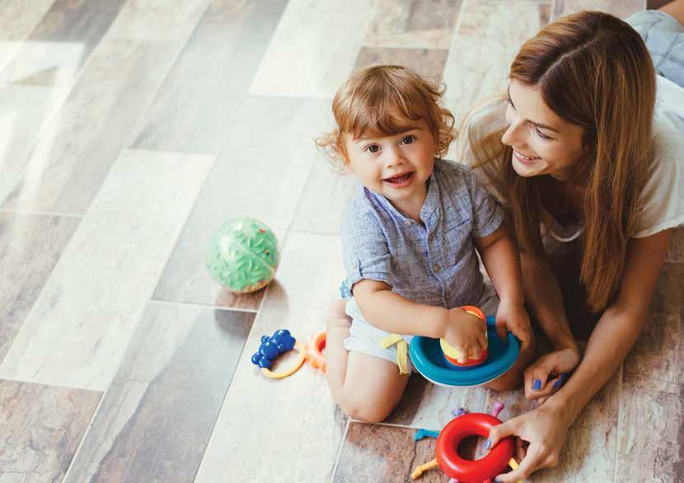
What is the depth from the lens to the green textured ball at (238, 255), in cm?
162.0
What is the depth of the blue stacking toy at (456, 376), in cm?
134.3
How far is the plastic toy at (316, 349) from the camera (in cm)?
156.9
